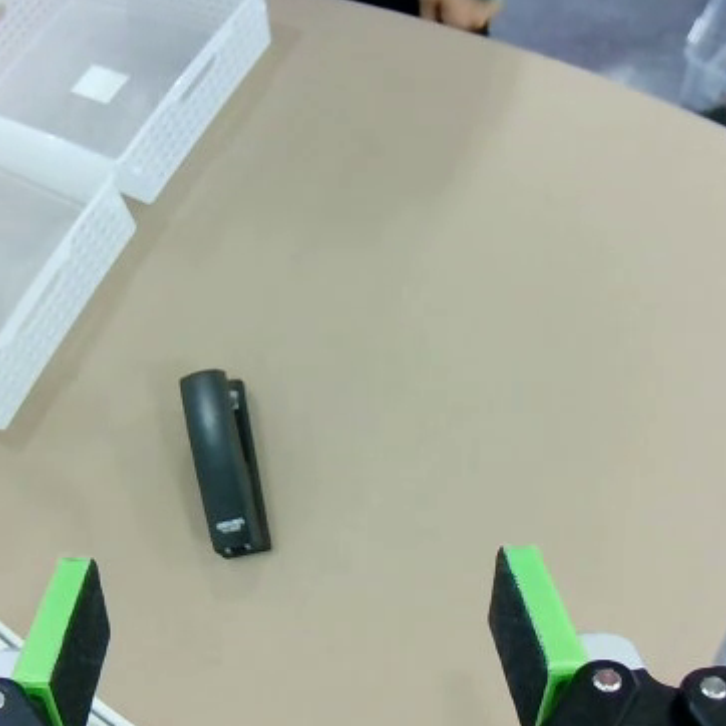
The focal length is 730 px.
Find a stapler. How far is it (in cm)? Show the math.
Position in the image: (221, 464)
Edge pixels: (209, 369), (241, 557)
Size in the image = sqrt((241 - 209)^2 + (557 - 369)^2) = 191 px
Real size: about 11.8 cm
Depth = focal length * real size / size in the image = 730 * 11.8 / 191 = 45.1 cm
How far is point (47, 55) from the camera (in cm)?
67.3
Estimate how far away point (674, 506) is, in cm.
41.1
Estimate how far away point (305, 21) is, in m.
0.614
